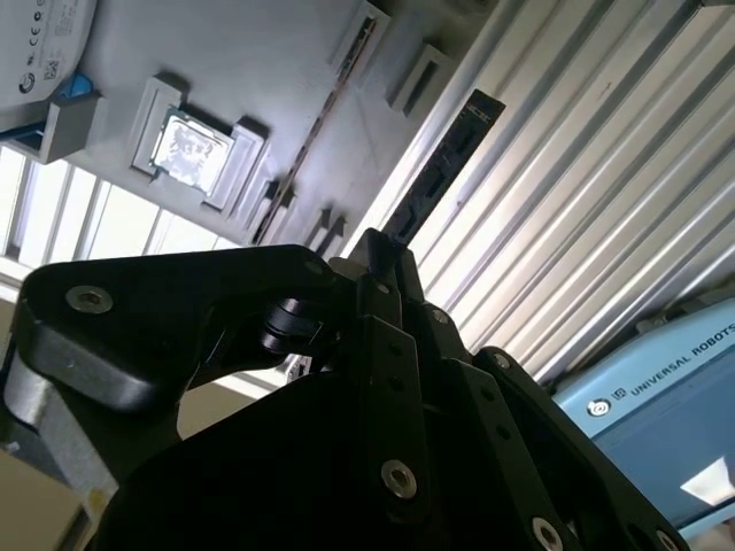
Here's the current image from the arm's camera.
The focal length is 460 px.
[request] Work out which of the grey fixture at (231, 59) and the ram at (442, 172) is closer to the camera. Answer in a sentence.
[reply] The ram is nearer.
[request] Along whichever side is longest, how long is the ram at (442, 172)? Roughly is fine. Tell me briefly.
[reply] Around 5 cm, longest side.
[request] How long would a straight line from the grey fixture at (231, 59) to the ram at (442, 172) be? Roughly is fine. Tell me briefly.
[reply] ~16 cm
